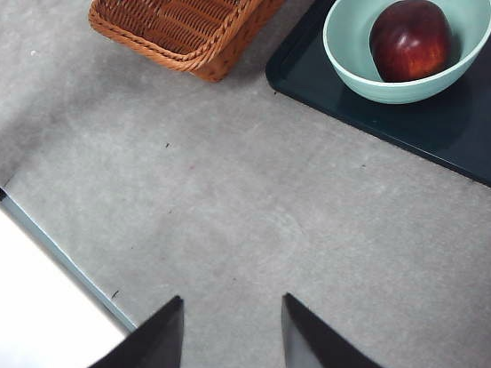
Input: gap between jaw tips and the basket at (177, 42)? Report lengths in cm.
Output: 40.4 cm
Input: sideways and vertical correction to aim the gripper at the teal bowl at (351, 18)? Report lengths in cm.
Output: right 10.3 cm, then up 10.2 cm
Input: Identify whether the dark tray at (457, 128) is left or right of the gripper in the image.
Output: right
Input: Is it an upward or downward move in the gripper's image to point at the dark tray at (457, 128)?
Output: up
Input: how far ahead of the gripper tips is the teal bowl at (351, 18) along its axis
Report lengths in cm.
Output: 27.9 cm
